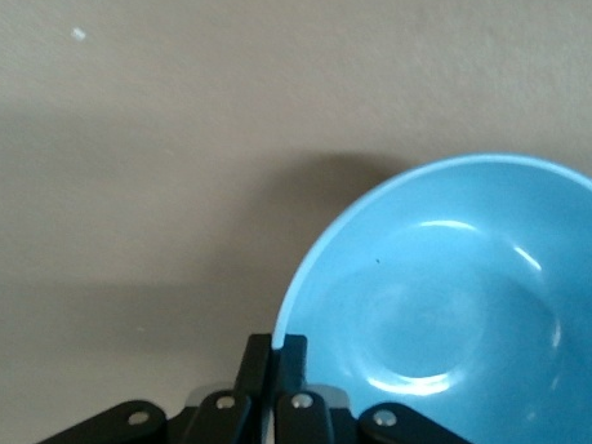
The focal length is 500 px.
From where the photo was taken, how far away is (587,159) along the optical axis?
22.0 cm

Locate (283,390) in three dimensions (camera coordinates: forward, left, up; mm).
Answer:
(130, 3, -43)

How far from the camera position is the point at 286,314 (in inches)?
5.91

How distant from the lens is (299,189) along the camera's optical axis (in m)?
0.212

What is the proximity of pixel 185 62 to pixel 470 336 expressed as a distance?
155 mm

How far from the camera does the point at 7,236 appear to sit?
0.678 ft

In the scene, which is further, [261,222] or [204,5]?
[261,222]

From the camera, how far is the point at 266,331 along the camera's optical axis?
226 mm

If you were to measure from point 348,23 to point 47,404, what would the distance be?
0.685 ft

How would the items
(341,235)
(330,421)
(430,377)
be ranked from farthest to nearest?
(430,377), (341,235), (330,421)

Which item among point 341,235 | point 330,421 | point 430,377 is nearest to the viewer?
point 330,421

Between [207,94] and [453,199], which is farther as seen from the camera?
[207,94]

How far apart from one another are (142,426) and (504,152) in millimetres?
179

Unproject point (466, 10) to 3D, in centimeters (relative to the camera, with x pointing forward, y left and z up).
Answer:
(20.0, -7.0, 8.7)

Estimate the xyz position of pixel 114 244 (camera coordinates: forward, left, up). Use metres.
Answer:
(0.211, 0.076, -0.009)

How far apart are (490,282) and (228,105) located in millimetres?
124

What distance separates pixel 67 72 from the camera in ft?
0.635

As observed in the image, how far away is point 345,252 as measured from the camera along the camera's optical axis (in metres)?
0.180

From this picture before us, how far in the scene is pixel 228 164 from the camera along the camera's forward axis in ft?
0.680

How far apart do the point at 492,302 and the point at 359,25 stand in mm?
121

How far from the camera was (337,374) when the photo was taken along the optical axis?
18.8cm

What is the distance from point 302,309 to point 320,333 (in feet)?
0.050
